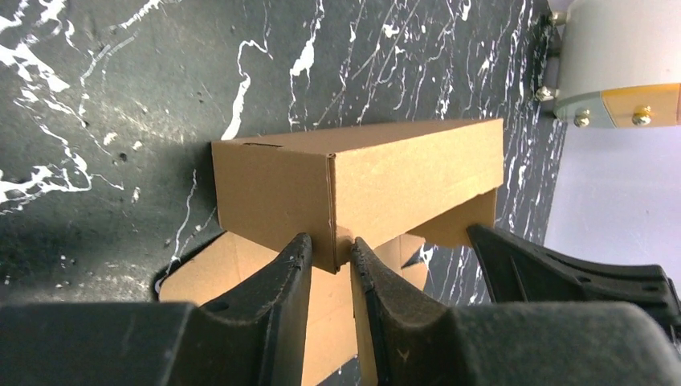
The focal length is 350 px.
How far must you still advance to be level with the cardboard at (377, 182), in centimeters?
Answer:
about 1.8 cm
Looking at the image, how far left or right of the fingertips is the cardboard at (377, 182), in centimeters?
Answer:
2.1 cm right
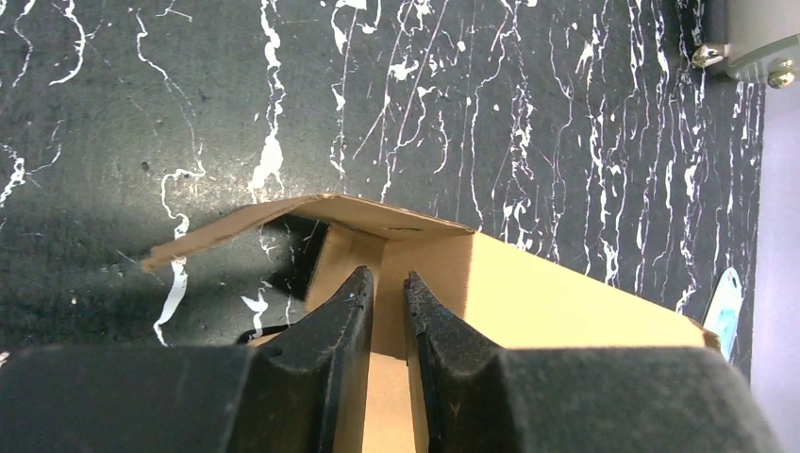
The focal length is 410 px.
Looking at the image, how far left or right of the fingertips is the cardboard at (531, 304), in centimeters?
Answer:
5.8 cm right
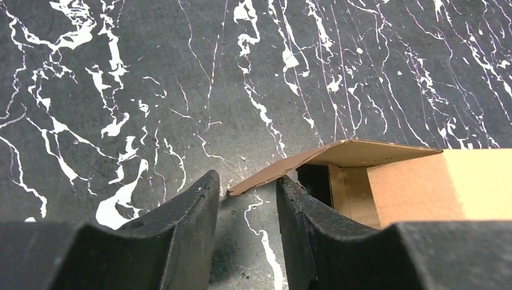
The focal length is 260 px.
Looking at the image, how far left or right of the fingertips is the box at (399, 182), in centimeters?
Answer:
8.7 cm right
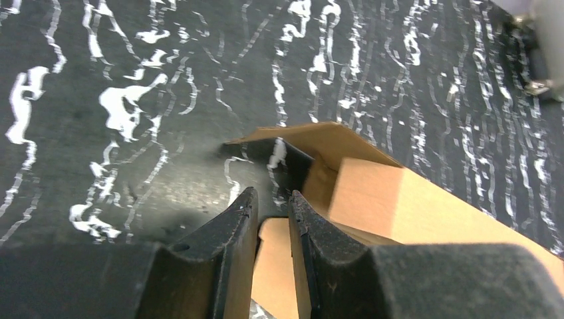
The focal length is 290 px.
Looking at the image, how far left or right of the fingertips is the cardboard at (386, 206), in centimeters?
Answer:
7.0 cm right
